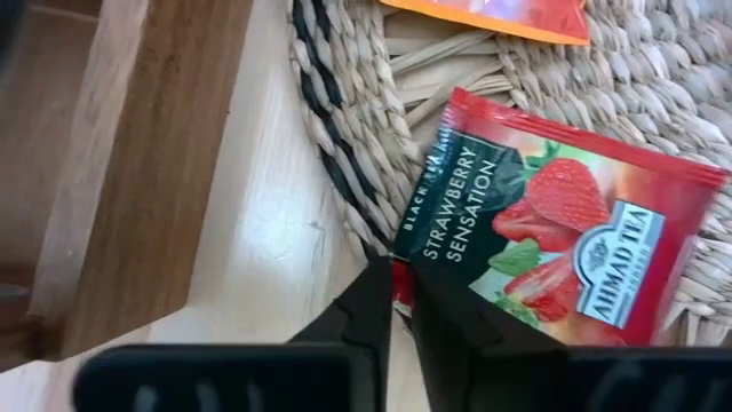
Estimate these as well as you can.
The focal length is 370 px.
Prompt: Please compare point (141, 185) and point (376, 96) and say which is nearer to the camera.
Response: point (141, 185)

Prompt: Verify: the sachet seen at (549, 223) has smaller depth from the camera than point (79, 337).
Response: No.

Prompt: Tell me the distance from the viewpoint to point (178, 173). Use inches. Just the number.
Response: 3.7

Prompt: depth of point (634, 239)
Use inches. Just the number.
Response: 4.2

